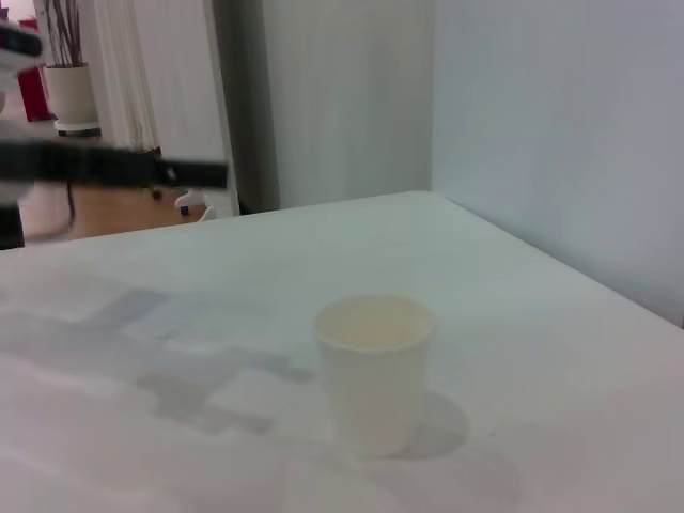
Operator: what is distance of the spot at <549, 41> to the camera
I need it in inches.
Robot: 24.3 inches
Operator: I want to know how far the spot at <633, 192> is from the spot at <234, 300>. I need it in inches.
Robot: 14.3 inches
Operator: Between the spot at <217, 266> and the spot at <633, 192>, which is at greater depth?
Robot: the spot at <217, 266>
